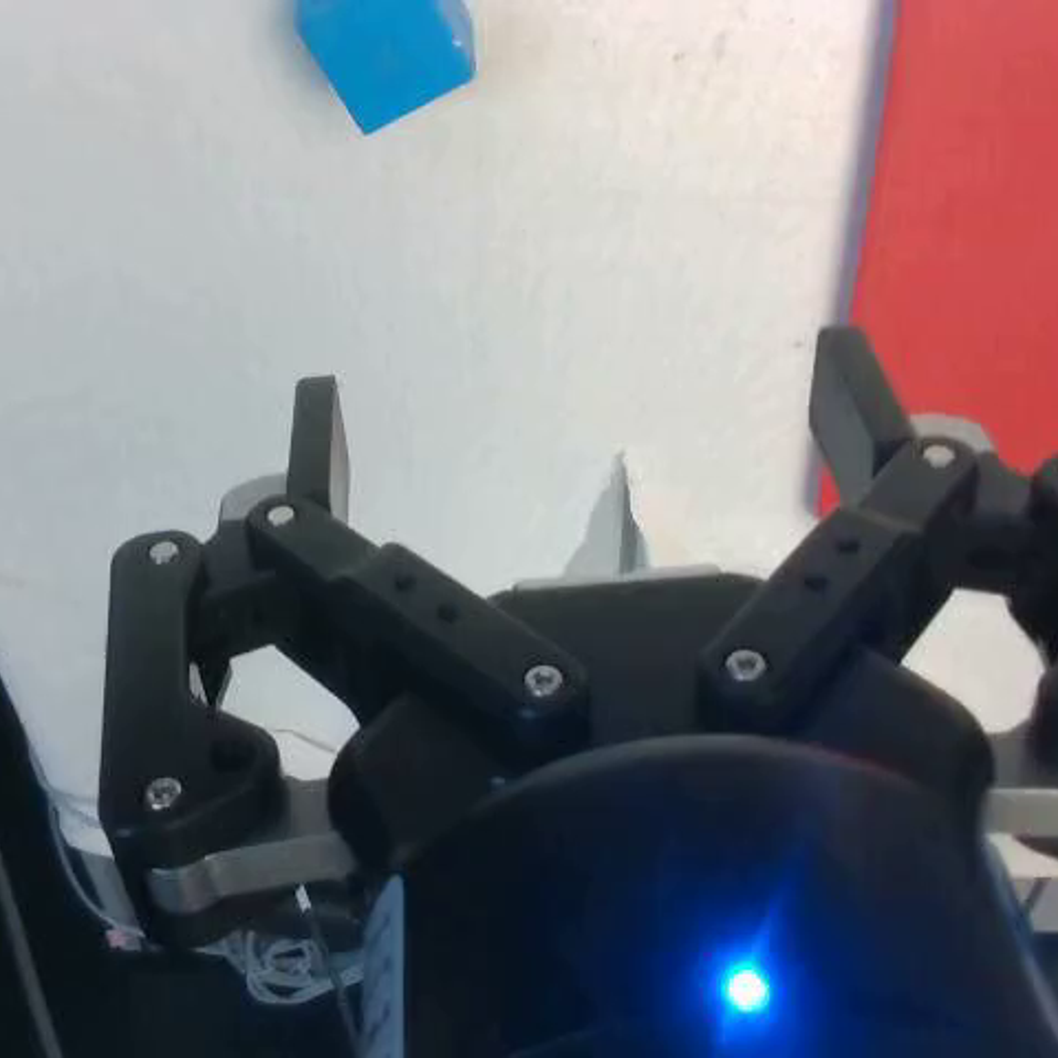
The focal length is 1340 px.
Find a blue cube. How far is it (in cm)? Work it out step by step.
Position in the image: (382, 54)
Opposite edges: (318, 67), (474, 67)
Size in pixels = 474 - 318 = 156 px
Real size ≈ 5.7 cm
Depth = focal length × real size / size in pixels = 1340 × 5.7 / 156 = 49.0 cm
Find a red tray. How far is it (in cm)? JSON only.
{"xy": [977, 199], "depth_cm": 57.6}
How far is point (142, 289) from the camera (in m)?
0.627
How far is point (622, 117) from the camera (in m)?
0.558
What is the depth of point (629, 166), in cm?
57.4
